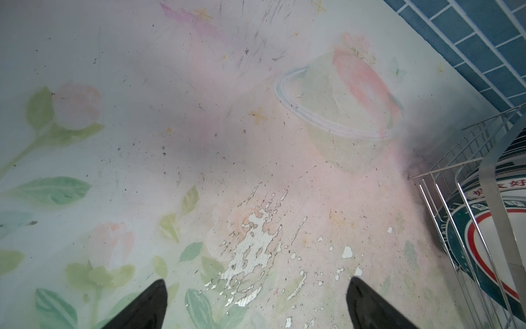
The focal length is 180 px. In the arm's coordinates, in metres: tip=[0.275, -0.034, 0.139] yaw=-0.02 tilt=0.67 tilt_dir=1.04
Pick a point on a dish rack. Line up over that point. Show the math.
Dish rack: at (459, 184)
Where the gripper would land: (213, 239)
Gap right in the picture ≈ 0.349 m
Gap up in the picture ≈ 0.064 m
Picture right, in the arm's axes = (cos(yaw), sin(yaw)) = (cos(-0.02), sin(-0.02)) = (1.000, -0.020)
Picture up, in the arm's axes = (-sin(yaw), cos(yaw)) = (0.020, 1.000)
Move = gap right × picture right + gap up × picture up = 0.349 × (1.000, -0.020) + 0.064 × (0.020, 1.000) = (0.350, 0.057) m
Goal = tip + move = (0.275, -0.034) + (0.350, 0.057) = (0.625, 0.023) m
Distance to move = √(0.350² + 0.057²) = 0.355 m
Lined up before moving (within 0.02 m)? 0.355 ≥ 0.02, so no
